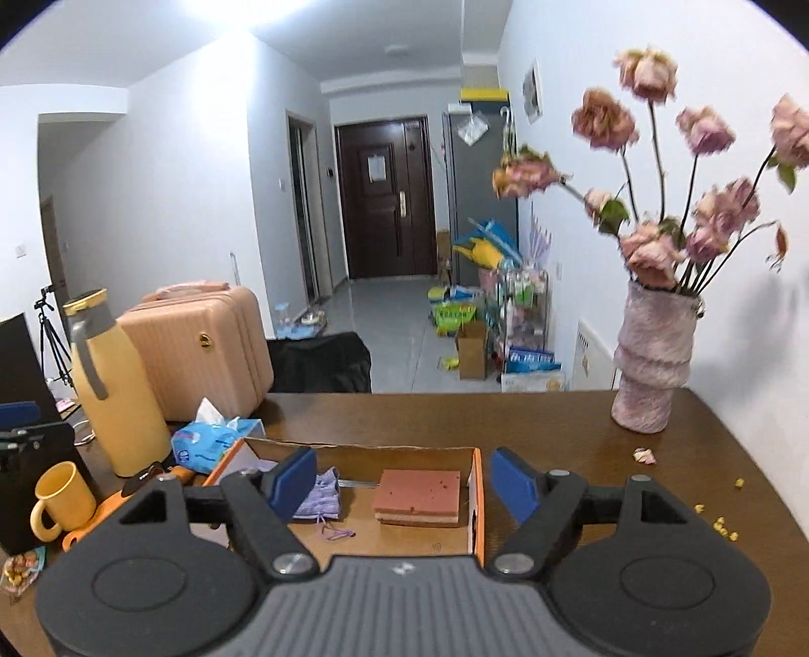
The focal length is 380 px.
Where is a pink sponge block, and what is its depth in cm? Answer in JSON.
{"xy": [408, 496], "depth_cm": 43.6}
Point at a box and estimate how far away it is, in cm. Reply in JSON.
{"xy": [473, 336], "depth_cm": 223.0}
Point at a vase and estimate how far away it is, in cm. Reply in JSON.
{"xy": [656, 338], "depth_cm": 46.0}
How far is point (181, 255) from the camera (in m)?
2.67
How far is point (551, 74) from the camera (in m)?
1.30
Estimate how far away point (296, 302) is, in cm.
336.0
